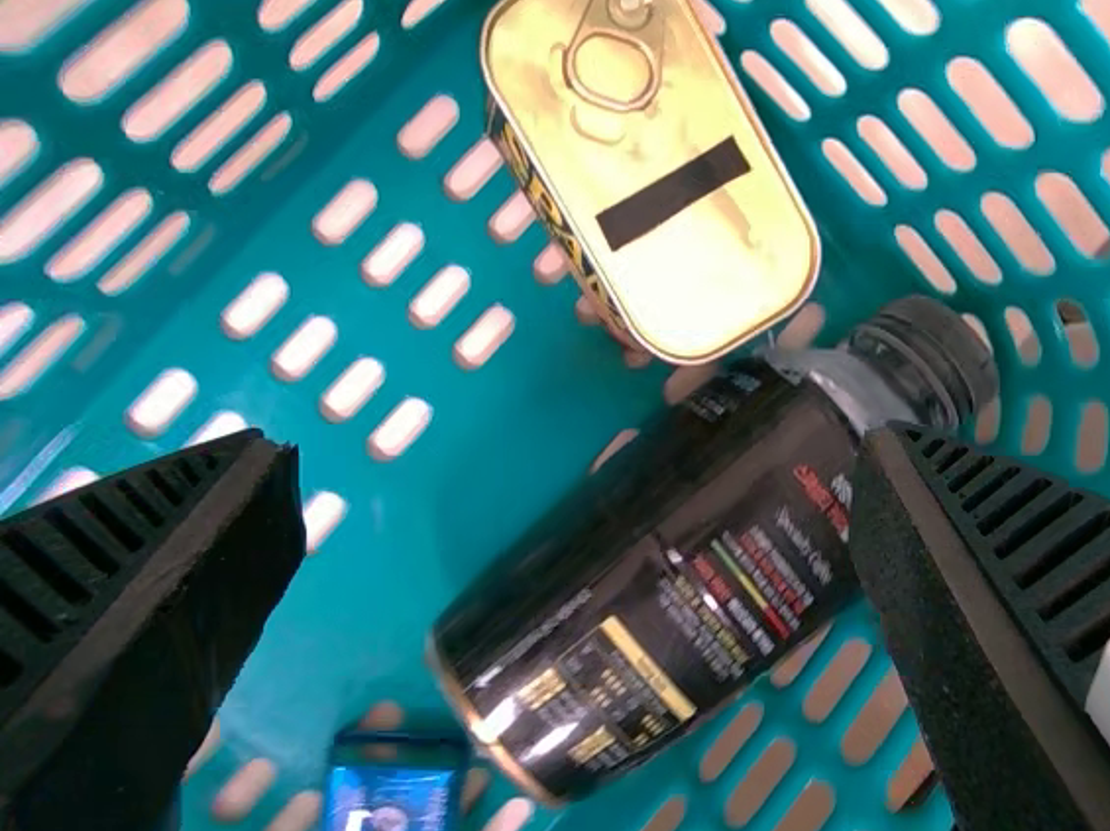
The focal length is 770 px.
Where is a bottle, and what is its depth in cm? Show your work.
Location: (659, 580)
Opposite edges: (484, 749), (959, 325)
Size in pixels = sqrt((959 - 484)**2 + (749 - 325)**2) = 637 px
Real size ~ 16.3 cm
Depth = focal length * real size / size in pixels = 770 * 16.3 / 637 = 19.7 cm
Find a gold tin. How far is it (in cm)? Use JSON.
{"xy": [647, 156], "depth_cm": 19.2}
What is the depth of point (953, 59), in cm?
17.1
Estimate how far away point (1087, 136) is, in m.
0.16
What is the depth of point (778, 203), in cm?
19.9
